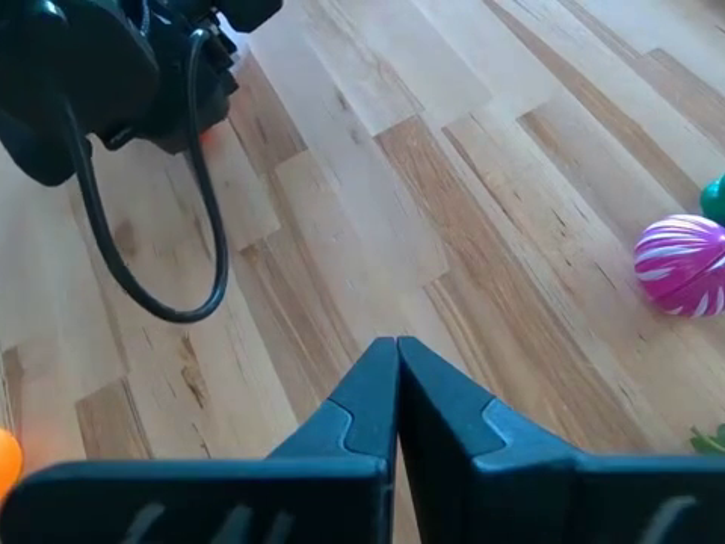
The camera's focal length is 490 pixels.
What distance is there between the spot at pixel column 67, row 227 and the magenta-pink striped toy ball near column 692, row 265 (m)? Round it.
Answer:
It's about 0.41 m.
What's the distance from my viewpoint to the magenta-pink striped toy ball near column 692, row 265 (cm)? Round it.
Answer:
Depth: 25 cm.
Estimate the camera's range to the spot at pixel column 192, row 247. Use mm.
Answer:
347 mm or so.
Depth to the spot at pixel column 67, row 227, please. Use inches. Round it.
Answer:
Estimated at 15 in.
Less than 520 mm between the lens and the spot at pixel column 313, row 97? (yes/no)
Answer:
yes
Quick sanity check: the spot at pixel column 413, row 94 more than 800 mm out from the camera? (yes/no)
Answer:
no
